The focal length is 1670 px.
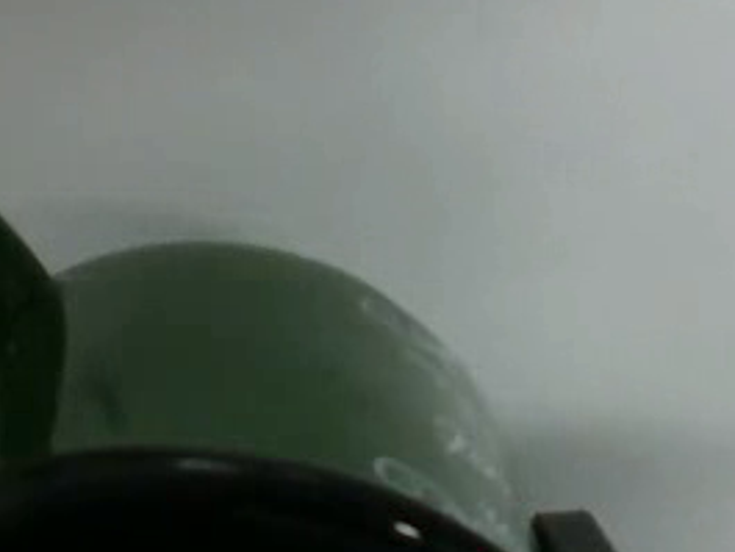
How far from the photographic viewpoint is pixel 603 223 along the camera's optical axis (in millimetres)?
248

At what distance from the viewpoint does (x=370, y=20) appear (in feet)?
0.783

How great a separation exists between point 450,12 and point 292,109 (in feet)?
0.086

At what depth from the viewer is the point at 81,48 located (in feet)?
0.791

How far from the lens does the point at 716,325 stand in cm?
25.1

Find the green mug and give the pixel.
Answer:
(256, 359)

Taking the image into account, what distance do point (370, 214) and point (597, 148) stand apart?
34 millimetres

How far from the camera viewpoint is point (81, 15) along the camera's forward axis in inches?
9.43

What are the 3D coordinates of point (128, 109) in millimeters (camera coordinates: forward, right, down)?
(245, -35, -24)

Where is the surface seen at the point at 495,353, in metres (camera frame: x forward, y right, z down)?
(0.253, 0.019, 0.012)

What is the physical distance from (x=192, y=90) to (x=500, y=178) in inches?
1.82

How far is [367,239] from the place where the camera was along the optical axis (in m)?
0.249

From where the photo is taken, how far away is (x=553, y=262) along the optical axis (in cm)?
24.9

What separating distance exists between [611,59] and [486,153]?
2.1 centimetres

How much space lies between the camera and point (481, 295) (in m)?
0.251
